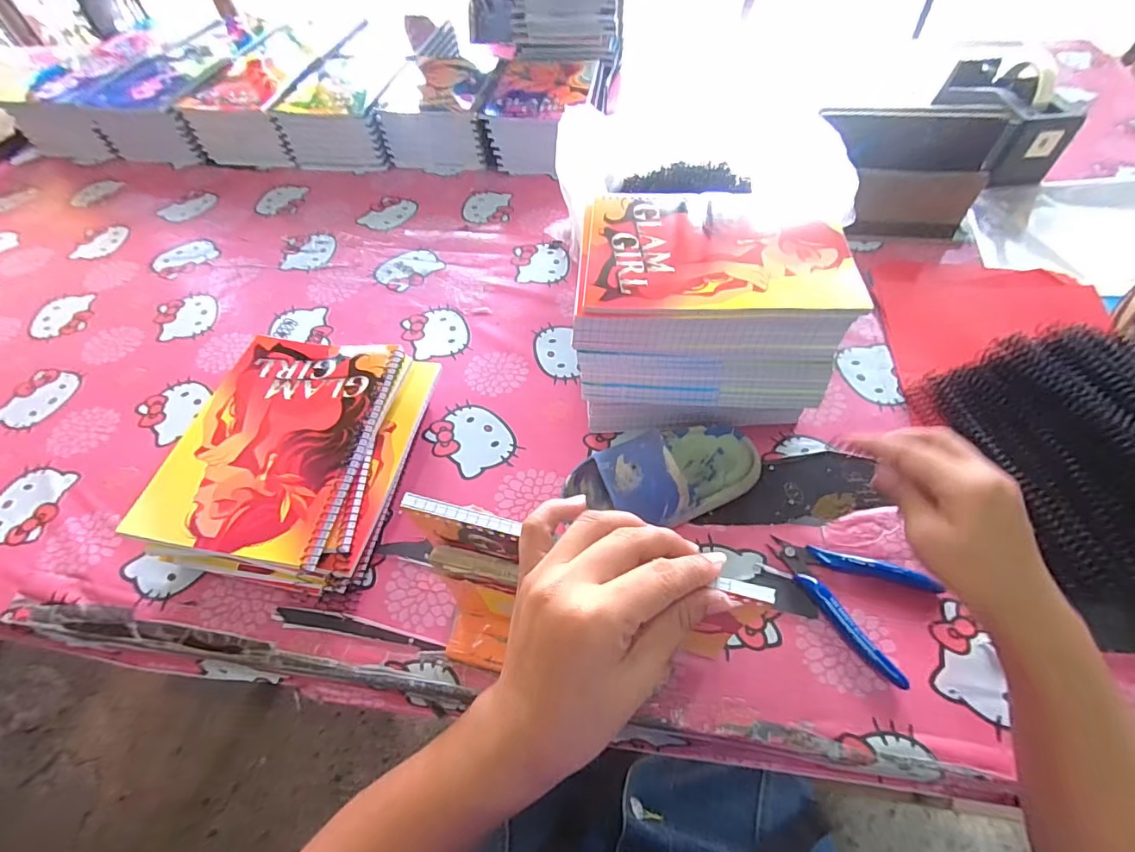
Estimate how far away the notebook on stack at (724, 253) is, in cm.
39.5
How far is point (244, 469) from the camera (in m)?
0.398
